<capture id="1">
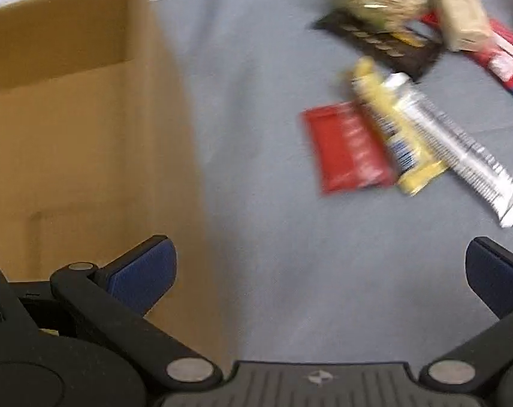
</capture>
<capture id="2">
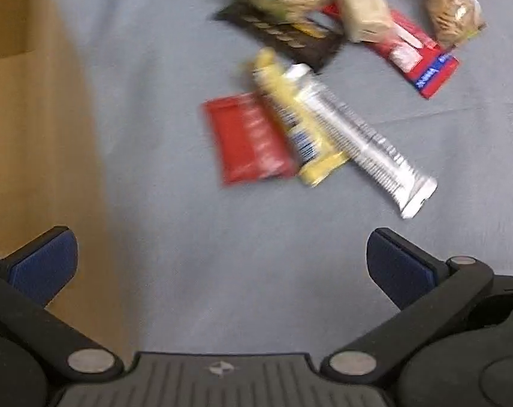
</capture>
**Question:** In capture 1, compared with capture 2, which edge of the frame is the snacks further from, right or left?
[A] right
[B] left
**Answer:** [B]

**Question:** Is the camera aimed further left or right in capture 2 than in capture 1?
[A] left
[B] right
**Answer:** [B]

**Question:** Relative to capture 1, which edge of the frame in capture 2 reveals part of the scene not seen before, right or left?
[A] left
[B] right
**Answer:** [B]

